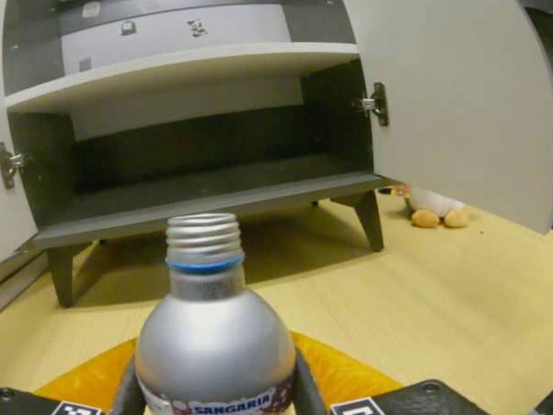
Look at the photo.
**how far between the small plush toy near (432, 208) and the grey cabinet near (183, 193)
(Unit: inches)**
15.7 inches

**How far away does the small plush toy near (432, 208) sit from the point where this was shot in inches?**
17.9 inches

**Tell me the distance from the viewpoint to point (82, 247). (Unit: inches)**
12.5 inches

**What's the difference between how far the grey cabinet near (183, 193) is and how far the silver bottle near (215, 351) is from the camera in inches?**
11.8 inches

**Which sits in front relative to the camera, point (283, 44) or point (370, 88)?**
point (283, 44)

